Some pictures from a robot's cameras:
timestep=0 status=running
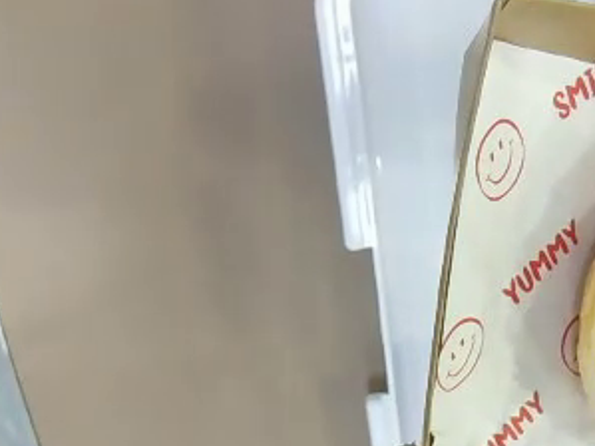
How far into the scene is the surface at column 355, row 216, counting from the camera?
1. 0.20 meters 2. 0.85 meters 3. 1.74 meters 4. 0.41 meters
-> 4
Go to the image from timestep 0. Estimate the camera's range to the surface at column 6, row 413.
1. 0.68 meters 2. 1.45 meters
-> 1
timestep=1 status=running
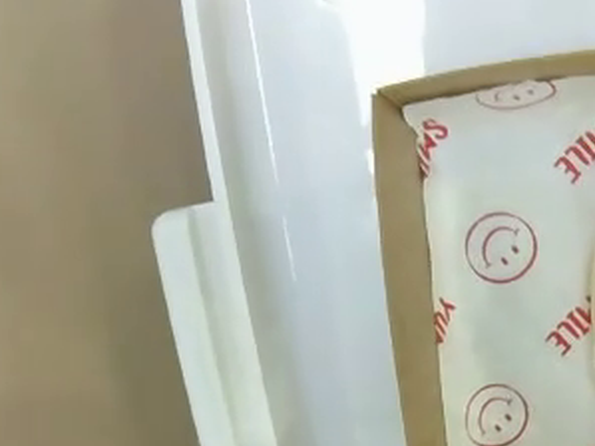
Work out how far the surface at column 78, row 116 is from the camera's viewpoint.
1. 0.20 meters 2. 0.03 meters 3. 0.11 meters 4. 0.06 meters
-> 1
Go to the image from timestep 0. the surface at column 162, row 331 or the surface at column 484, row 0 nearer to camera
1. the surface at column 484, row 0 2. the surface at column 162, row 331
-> 1
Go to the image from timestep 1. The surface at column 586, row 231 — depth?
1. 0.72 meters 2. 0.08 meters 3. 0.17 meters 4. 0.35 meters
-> 3
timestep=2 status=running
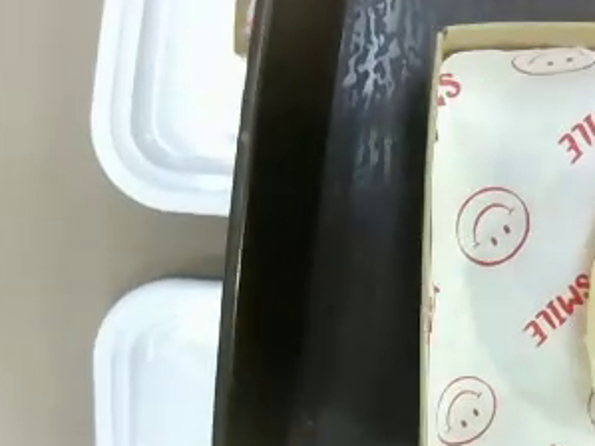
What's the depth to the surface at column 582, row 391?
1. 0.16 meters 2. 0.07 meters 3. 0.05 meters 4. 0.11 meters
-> 1
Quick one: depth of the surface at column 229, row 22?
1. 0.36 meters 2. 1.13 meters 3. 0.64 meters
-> 1
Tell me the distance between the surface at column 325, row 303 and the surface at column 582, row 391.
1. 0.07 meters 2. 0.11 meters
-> 1
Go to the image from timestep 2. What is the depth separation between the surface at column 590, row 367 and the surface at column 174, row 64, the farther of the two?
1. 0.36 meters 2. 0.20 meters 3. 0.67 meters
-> 2
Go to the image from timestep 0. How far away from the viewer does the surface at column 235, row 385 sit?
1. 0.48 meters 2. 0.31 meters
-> 1
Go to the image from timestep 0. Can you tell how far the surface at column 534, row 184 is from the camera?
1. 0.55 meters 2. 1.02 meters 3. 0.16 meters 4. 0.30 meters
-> 3
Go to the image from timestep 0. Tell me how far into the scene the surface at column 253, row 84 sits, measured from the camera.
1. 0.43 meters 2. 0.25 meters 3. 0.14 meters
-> 1
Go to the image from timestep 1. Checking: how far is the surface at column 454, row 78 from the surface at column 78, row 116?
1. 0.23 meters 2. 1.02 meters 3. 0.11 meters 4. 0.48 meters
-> 3
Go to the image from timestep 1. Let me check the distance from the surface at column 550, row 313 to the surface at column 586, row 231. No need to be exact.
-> 0.02 meters
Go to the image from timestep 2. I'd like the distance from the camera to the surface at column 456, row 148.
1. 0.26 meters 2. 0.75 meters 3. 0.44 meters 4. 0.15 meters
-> 4
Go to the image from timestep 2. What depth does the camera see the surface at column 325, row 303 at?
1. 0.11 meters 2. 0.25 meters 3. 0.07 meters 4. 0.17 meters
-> 4
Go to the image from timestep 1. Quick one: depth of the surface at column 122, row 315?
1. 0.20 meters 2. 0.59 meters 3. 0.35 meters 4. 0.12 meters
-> 1
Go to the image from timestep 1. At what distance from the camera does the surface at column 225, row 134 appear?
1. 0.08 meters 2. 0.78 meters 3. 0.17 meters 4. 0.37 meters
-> 3
